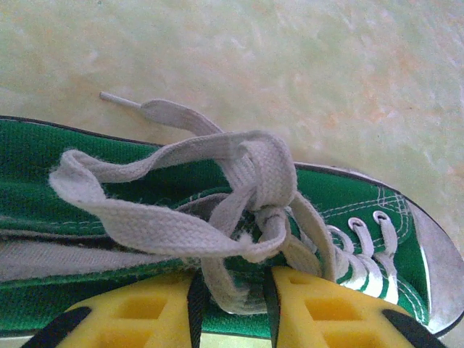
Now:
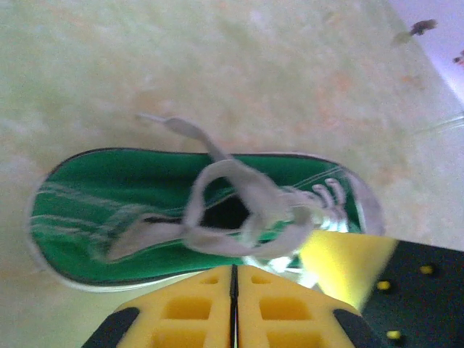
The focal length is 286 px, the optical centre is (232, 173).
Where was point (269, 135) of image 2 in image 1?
[283, 133]
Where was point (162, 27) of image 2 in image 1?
out of view
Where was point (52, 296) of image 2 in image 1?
out of view
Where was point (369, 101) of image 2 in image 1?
[443, 81]
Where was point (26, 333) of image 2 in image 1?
out of view
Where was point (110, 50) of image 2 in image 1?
[33, 16]
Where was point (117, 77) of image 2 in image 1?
[41, 56]
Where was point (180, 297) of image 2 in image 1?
on the gripper
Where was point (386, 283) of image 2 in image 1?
out of view
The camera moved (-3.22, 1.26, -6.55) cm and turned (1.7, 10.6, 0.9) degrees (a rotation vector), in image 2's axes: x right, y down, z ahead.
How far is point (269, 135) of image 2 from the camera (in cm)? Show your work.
Same point in image 1: (283, 133)
Lens distortion: small
Without the rotation = (283, 133) rotated by (-1.7, -10.6, -0.9) degrees = (229, 142)
Shift in x = 229 − 269 = -40 px
Pixels from centre = 229 − 232 = -3 px
Depth = (focal length × move right − pixels from centre × move ahead) / shift = (286 × (-3.22) − (-3) × (-6.55)) / (-40) = (-920.92 − 19.65) / (-40) = -940.57 / (-40) = 23.5 cm
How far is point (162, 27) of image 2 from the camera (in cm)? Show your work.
Same point in image 1: out of view, so can't triangulate
Depth by eye ≈ 19.5 cm
